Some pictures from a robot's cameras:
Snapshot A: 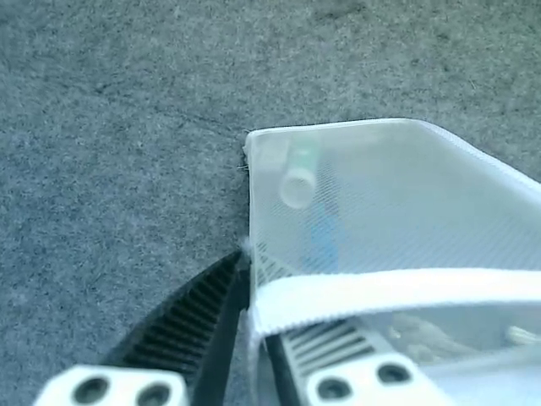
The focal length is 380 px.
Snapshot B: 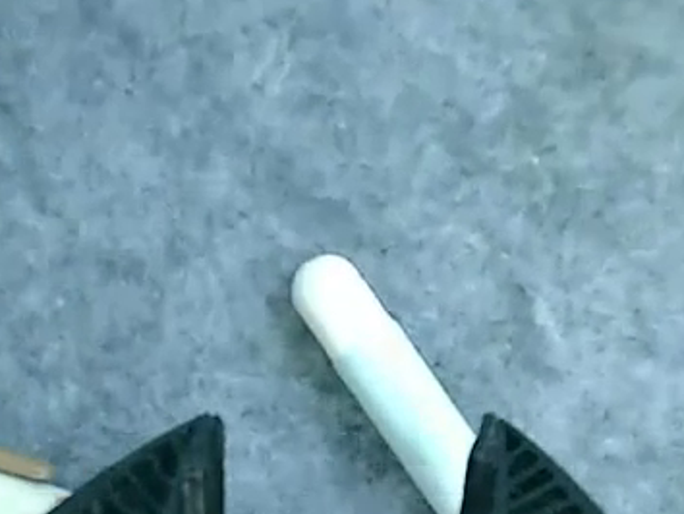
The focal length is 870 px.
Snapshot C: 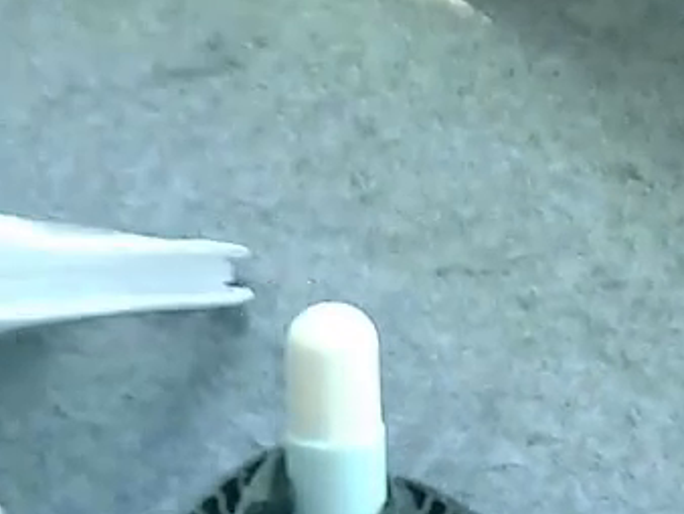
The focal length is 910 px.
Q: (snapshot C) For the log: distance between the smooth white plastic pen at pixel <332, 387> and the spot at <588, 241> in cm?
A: 21.9
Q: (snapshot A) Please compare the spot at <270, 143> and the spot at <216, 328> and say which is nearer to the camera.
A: spot at <216, 328>
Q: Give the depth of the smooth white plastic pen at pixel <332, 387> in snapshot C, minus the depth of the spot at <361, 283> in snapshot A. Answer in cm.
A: 2.3
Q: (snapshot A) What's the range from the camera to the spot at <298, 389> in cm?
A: 7.2
